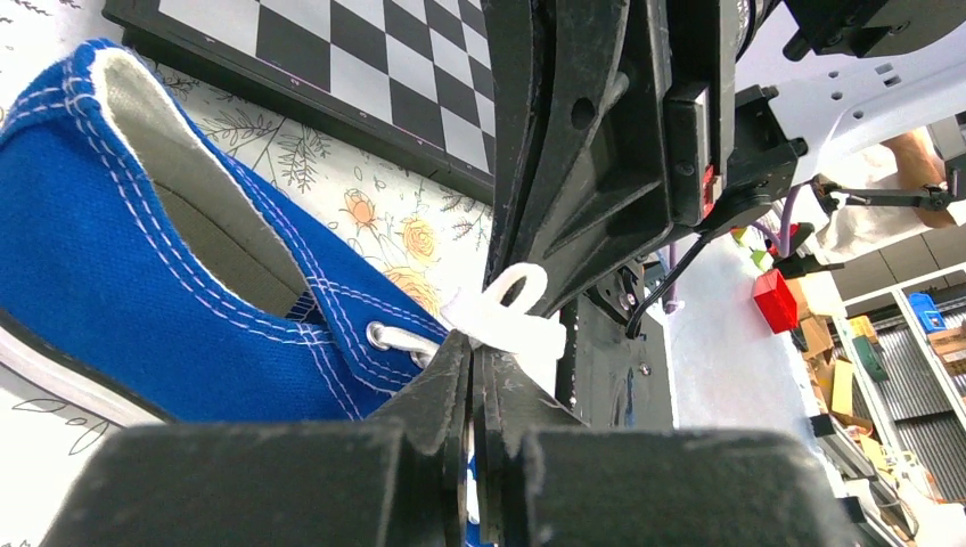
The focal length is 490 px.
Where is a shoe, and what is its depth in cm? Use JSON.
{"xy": [193, 304], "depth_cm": 11.5}
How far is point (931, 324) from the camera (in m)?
3.251
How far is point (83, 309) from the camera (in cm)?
11.1
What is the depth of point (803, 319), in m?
3.004
